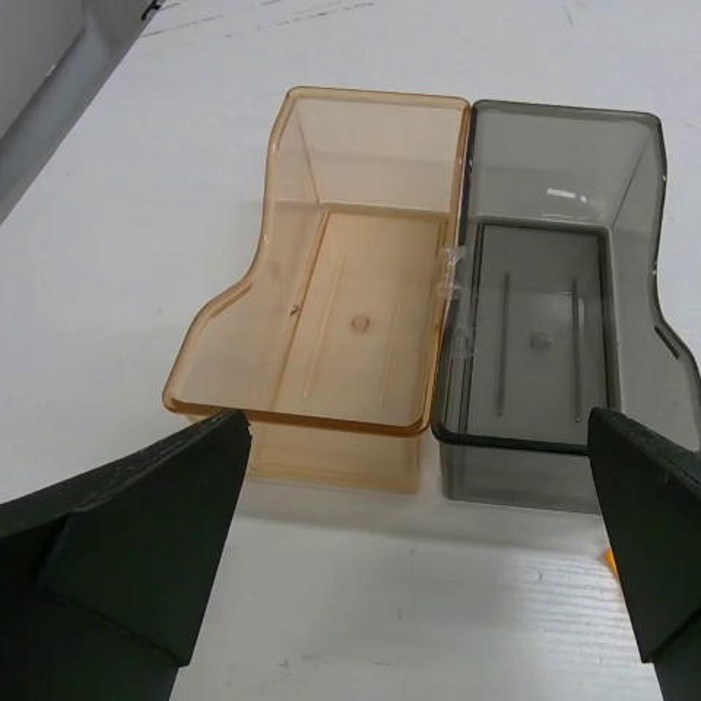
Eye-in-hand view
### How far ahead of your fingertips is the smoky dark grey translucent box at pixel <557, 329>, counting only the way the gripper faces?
Roughly 3.6 in.

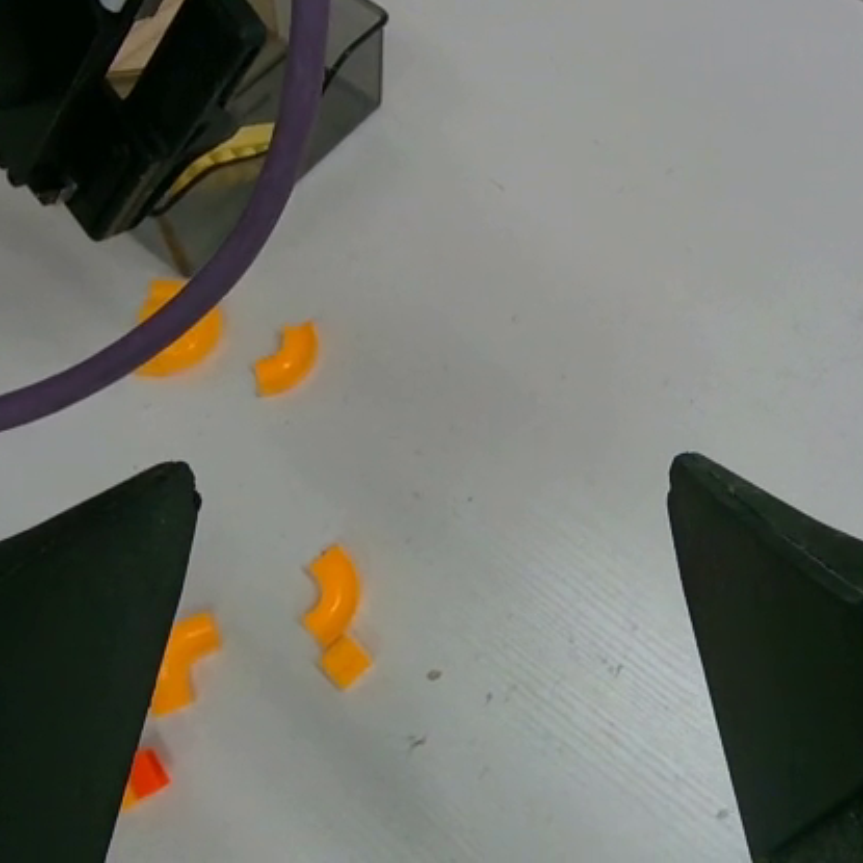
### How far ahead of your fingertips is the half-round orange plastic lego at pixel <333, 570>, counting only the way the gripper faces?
Roughly 3.2 in.

